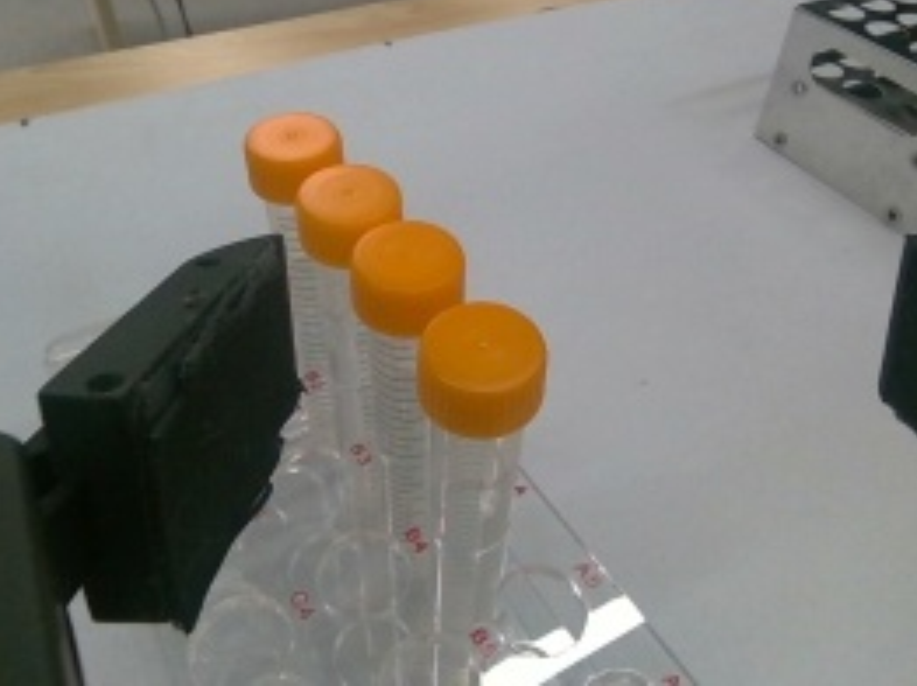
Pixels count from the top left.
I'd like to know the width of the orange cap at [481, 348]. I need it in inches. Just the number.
0.8

